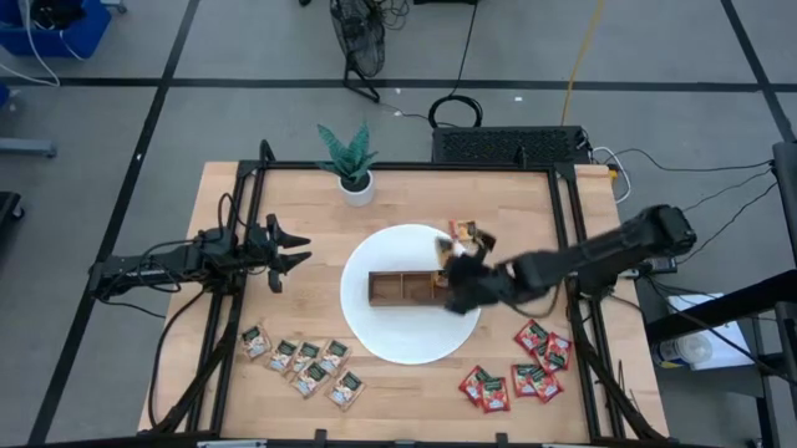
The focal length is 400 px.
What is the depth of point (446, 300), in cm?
80.8
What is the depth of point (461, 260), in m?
0.77
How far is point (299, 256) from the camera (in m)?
0.88
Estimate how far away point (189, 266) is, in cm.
83.9
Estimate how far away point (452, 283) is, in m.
0.76
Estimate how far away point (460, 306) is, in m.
0.82
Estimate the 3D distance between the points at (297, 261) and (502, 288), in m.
0.46
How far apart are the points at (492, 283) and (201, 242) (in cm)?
56.8
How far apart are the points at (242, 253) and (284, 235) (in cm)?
9.6
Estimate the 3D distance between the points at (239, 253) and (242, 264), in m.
0.03
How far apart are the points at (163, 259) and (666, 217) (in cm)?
98.7
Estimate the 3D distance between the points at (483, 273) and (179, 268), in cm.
63.4
